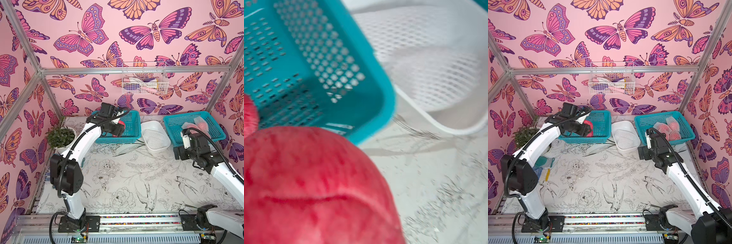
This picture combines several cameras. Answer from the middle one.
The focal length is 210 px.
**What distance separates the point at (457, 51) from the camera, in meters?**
0.33

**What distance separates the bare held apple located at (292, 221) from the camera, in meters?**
0.05

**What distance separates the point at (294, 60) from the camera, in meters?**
0.30

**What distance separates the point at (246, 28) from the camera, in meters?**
0.28

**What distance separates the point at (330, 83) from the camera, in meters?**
0.28

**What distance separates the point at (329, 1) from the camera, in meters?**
0.22

